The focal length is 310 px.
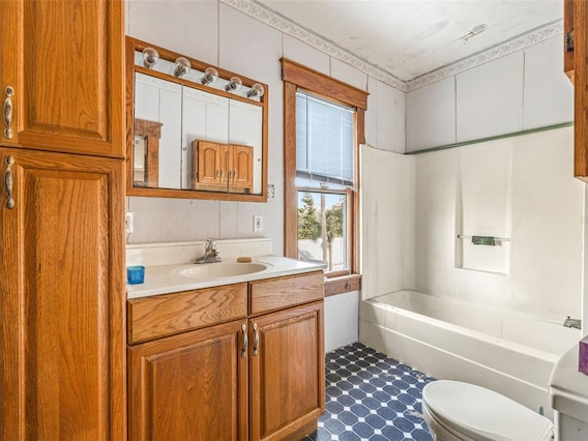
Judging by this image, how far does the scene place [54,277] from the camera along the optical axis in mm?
914

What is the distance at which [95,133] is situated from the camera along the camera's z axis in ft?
3.23

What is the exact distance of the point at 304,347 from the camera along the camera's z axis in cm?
163

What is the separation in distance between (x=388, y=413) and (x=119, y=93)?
84.2 inches

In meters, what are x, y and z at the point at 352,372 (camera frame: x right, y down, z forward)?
(0.44, 1.15, 2.33)

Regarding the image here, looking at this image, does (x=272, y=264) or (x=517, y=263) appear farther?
(x=517, y=263)

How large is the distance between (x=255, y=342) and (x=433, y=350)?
154 centimetres

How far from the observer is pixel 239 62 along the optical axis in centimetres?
203

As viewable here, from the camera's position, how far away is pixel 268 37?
217 centimetres

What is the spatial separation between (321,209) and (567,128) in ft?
6.15

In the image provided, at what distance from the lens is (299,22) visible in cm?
227

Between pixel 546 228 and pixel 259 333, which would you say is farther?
pixel 546 228

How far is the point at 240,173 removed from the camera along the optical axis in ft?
6.49

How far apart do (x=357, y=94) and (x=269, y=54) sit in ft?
3.11

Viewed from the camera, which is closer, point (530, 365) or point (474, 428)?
point (474, 428)

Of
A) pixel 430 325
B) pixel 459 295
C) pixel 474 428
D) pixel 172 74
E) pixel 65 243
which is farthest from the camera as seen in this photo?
pixel 459 295

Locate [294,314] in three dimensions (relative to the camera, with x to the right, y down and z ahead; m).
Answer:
(0.00, 0.48, 1.58)

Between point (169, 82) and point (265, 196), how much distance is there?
34.6 inches

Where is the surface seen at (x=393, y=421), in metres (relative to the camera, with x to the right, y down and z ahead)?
(0.58, 1.16, 1.79)

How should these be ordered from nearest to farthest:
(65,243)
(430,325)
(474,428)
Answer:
(65,243) → (474,428) → (430,325)

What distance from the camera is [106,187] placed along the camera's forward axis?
1.00 metres

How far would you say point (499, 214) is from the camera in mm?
2655

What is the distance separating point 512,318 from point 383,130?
1973mm
